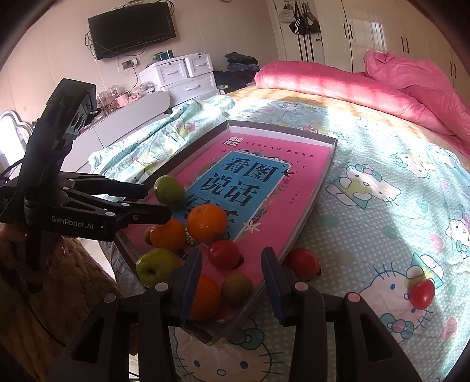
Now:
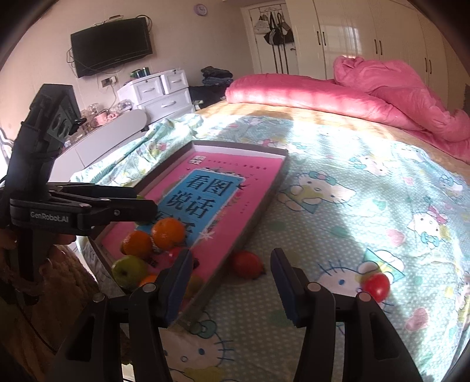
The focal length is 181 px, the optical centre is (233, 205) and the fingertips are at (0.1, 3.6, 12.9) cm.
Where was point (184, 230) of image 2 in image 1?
[226, 219]
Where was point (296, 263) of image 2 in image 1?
[351, 264]
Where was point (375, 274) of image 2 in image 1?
[422, 279]
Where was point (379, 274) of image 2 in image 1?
[426, 280]
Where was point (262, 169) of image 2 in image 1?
[309, 156]
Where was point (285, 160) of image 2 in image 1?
[333, 148]
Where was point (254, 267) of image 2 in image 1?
[312, 266]
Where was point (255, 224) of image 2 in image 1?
[308, 216]
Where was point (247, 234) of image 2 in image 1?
[302, 227]
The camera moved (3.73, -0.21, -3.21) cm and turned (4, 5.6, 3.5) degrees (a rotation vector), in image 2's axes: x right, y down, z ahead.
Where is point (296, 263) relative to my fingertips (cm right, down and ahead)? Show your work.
Same point in image 1: (351, 264)
Lens distortion: too large to triangulate
Estimated depth ≈ 18.1 cm
Right of the camera ≈ 6.9 cm
Down from the camera ≈ 6.3 cm
Offset = (right, down, depth) - fingertips = (6.9, 6.3, 18.1) - (0.1, 3.6, 12.9) = (6.8, 2.7, 5.2) cm
Between the fingers? no
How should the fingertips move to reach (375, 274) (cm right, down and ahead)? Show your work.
Same point in image 1: (422, 279)
Lens distortion: too large to triangulate
Estimated depth ≈ 13.4 cm
Right of the camera ≈ 14.8 cm
Down from the camera ≈ 7.1 cm
Offset = (right, down, depth) - fingertips = (14.8, 7.1, 13.4) - (0.1, 3.6, 12.9) = (14.7, 3.5, 0.5) cm
Between the fingers? no
